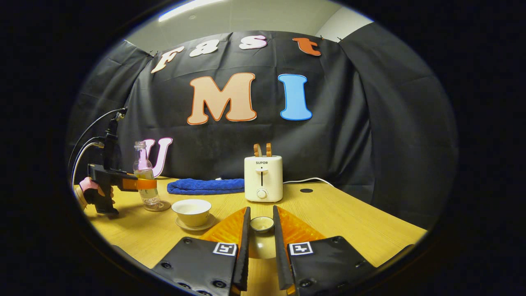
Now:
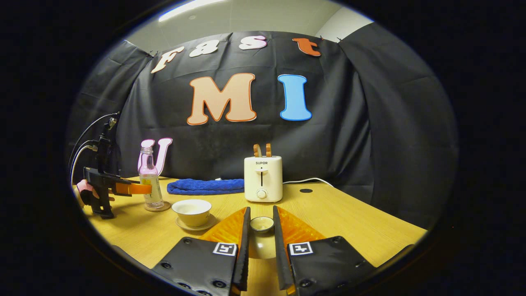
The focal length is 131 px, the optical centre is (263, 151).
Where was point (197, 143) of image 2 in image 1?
[197, 143]
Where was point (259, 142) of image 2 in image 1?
[259, 142]
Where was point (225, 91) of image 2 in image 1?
[225, 90]
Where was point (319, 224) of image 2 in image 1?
[319, 224]
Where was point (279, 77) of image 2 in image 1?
[279, 77]
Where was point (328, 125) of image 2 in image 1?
[328, 125]
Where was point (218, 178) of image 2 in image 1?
[218, 178]
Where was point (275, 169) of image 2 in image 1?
[275, 169]
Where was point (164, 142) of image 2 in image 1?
[164, 141]
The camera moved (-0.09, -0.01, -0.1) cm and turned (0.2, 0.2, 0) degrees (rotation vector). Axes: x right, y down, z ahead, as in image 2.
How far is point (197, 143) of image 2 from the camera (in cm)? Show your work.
Match in image 1: (197, 143)
Lens distortion: too large to triangulate
Depth: about 68.3 cm
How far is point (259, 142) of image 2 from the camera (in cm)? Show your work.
Match in image 1: (259, 142)
Lens distortion: small
With the camera's turn undone = (259, 142) rotated by (-0.2, -0.2, 0) degrees = (259, 142)
Shift in x = 259 - 259 = 0 px, too small to triangulate
Depth: about 68.7 cm
